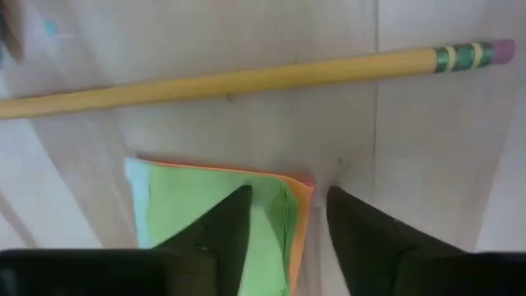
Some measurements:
### Gripper needs to go left or right to reach the pink eraser? Use a full sentence.
The pink eraser lies to the gripper's right.

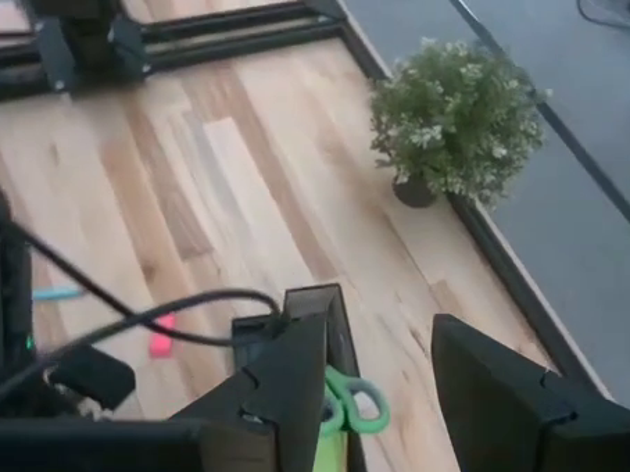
### Gripper needs to go left or right to reach the eraser seen at [161, 342]? Use a full sentence.
The eraser seen at [161, 342] lies to the gripper's left.

